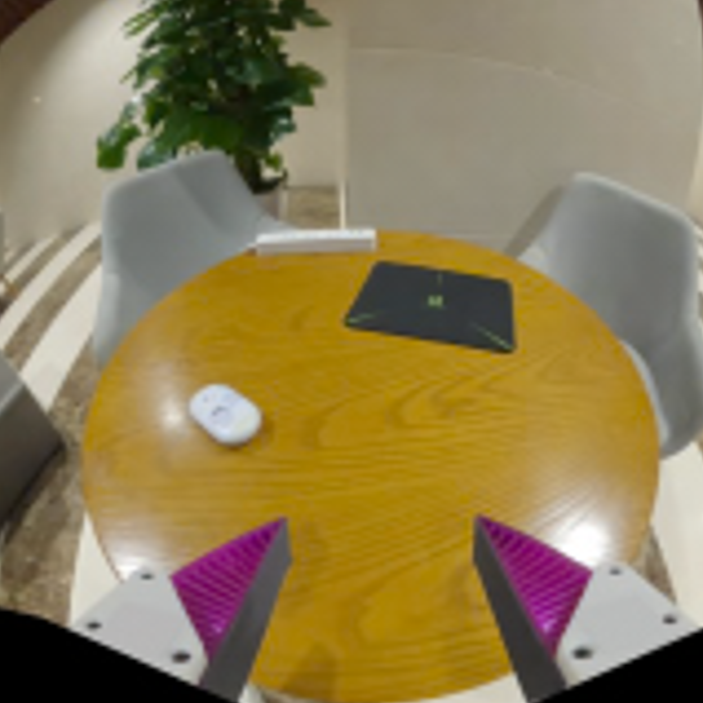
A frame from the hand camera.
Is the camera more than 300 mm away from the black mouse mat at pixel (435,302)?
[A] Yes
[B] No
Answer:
[A] Yes
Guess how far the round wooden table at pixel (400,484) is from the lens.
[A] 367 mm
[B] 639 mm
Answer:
[A] 367 mm
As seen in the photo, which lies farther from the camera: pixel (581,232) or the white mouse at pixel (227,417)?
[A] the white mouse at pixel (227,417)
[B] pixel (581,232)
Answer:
[B] pixel (581,232)
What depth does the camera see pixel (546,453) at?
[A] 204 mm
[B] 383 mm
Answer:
[B] 383 mm
